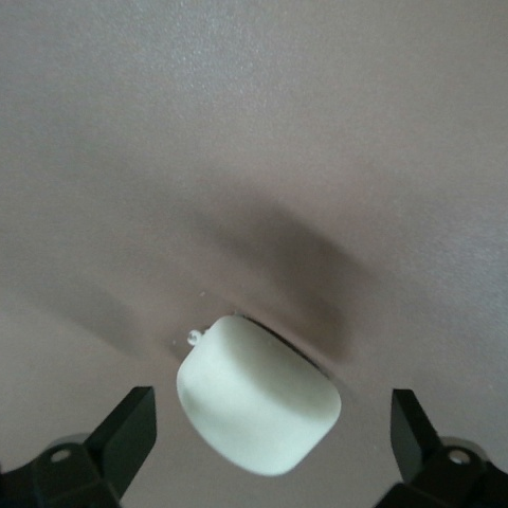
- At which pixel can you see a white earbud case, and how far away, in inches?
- (257, 395), 6 inches
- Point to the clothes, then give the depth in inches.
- I can't find the clothes in this picture.
